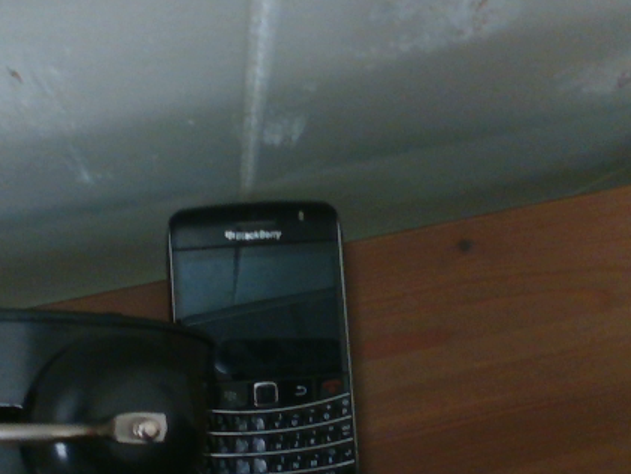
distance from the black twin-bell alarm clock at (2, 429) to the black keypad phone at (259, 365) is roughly 12.1 centimeters
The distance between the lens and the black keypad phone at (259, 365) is 30.3 centimeters.
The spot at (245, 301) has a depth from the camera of 30.8 centimeters.
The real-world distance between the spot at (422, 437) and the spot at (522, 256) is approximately 7.3 centimeters.
